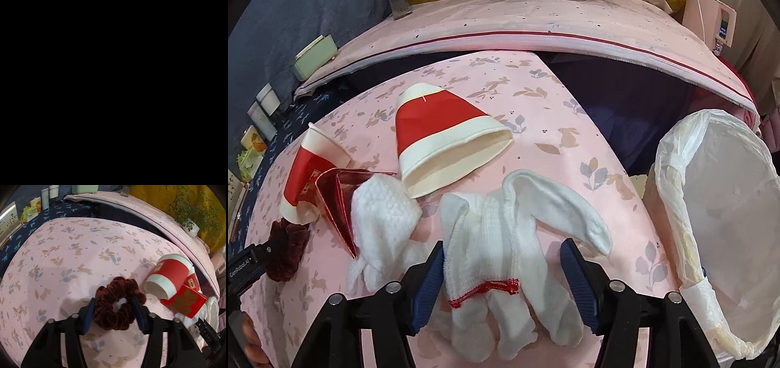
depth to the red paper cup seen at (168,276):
11 centimetres.
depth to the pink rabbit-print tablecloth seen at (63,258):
15 centimetres.
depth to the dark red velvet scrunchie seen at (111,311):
10 centimetres.
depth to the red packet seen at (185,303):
11 centimetres.
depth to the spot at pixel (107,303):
11 centimetres.
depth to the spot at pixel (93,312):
10 centimetres.
